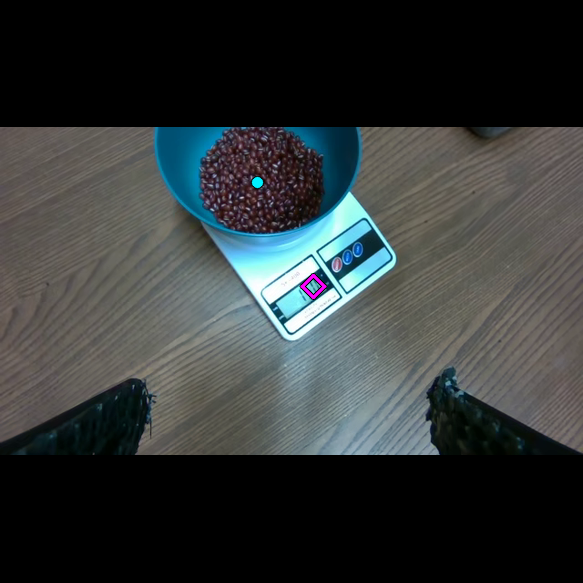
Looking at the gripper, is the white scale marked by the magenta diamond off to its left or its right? right
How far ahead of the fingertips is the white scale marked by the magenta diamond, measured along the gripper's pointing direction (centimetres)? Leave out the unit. 20.7
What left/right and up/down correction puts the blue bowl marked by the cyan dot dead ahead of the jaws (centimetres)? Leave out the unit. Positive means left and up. 3.3, 4.3
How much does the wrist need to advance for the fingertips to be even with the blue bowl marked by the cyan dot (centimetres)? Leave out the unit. 22.3
